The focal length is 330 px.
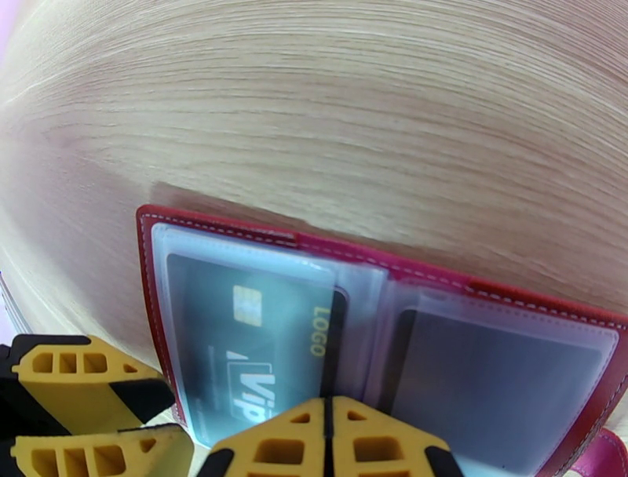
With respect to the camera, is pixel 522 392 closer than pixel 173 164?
Yes

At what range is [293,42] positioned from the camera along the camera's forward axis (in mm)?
72

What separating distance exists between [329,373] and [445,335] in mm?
33

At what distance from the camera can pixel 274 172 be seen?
0.083 metres

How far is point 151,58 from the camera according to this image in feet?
0.295

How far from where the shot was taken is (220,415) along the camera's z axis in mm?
104

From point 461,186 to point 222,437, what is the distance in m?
0.120

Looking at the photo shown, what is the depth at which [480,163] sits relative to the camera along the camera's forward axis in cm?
6.5

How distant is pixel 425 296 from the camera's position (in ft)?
0.227

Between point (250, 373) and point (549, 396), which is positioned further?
point (250, 373)

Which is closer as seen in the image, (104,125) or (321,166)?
(321,166)

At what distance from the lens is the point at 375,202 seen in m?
0.076

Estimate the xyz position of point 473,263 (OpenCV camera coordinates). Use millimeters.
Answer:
(34, 4, 71)

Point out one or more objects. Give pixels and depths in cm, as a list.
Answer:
- dark credit card (235, 337): 9.0 cm

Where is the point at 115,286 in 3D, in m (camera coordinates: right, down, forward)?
(-0.098, 0.019, 0.129)

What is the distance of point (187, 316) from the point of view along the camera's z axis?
0.310 ft

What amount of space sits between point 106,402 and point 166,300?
0.050 meters

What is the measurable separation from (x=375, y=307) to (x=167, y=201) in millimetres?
76
